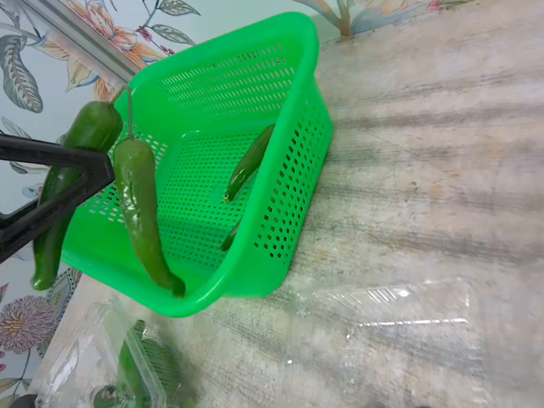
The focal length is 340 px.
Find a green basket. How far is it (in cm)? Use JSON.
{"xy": [240, 83], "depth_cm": 39.1}
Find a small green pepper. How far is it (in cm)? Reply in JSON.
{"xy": [237, 183], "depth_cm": 37.1}
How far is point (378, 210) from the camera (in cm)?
29.4
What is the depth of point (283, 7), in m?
0.399
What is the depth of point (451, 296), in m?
0.236
